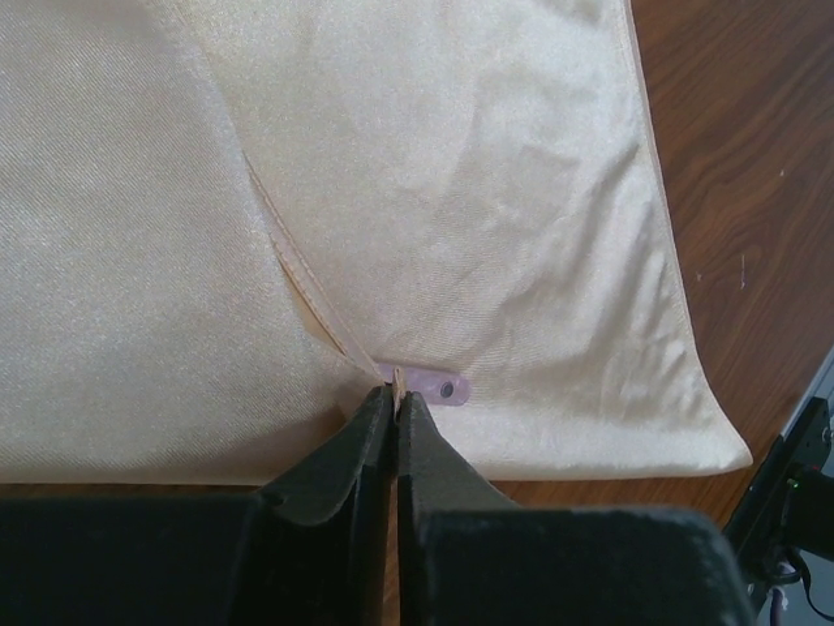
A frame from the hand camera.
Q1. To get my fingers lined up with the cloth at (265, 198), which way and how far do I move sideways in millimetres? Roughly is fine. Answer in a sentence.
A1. The sideways correction needed to align the end effector with the cloth is 36 mm to the left.

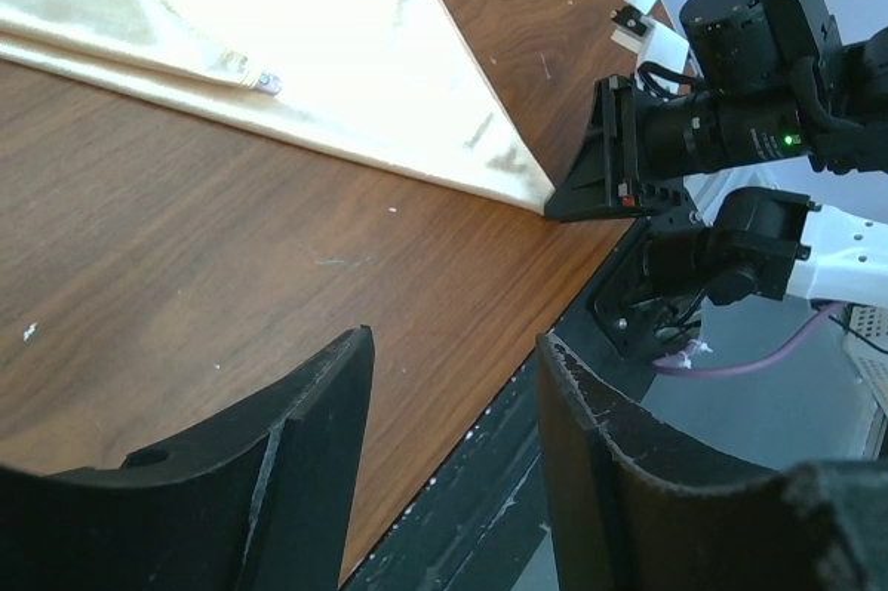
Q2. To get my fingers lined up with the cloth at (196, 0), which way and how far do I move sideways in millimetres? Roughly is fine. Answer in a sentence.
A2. The sideways correction needed to align the end effector with the cloth is 160 mm to the left.

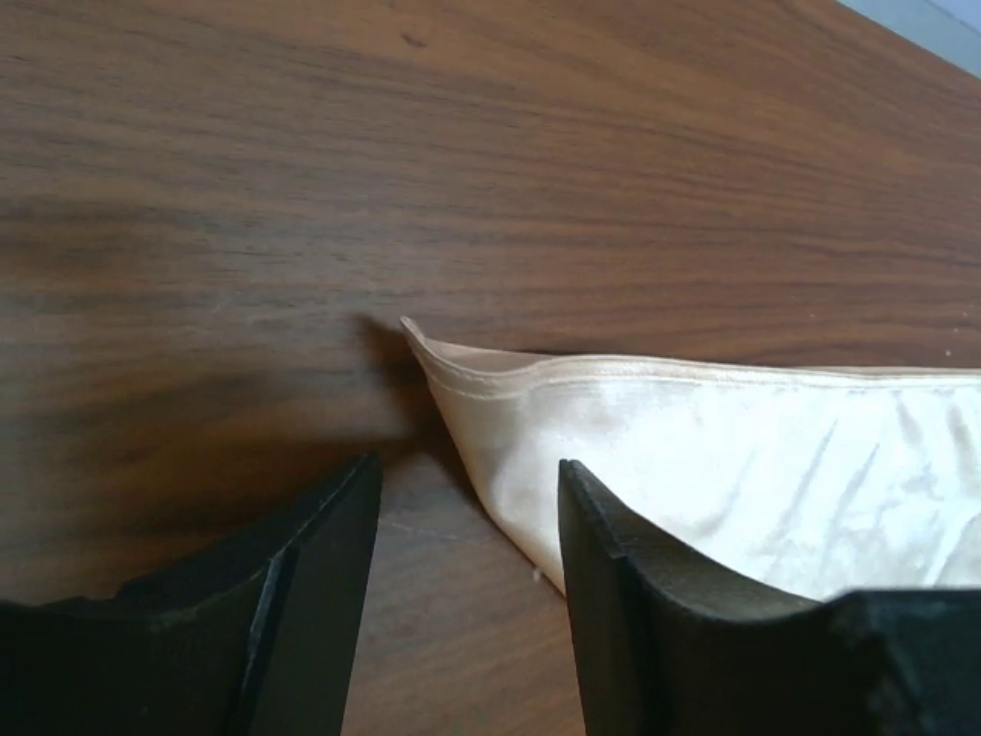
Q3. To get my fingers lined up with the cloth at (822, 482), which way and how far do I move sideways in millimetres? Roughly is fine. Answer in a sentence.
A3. The sideways correction needed to align the end effector with the cloth is 156 mm to the right.

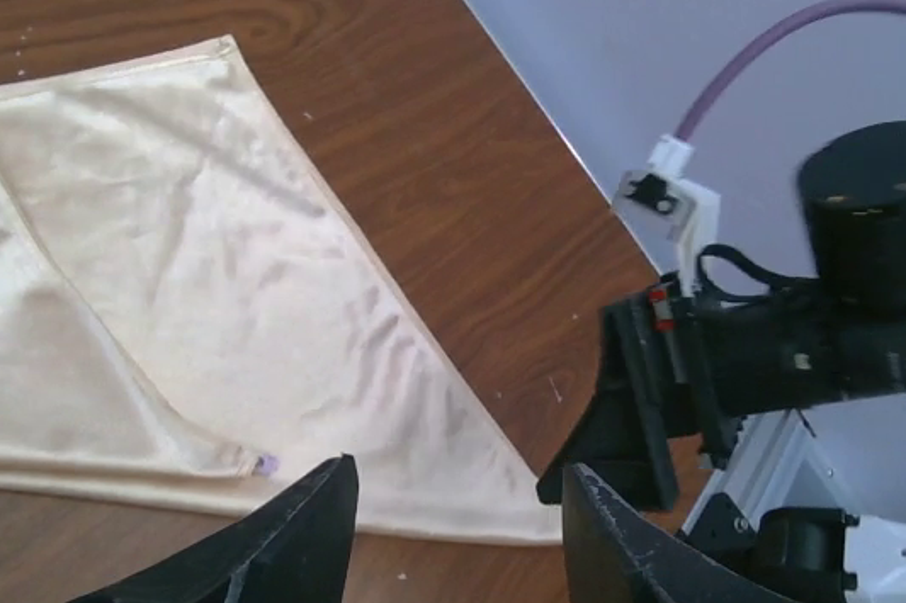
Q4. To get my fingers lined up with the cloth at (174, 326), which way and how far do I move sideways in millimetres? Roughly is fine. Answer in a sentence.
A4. The sideways correction needed to align the end effector with the cloth is 186 mm to the left.

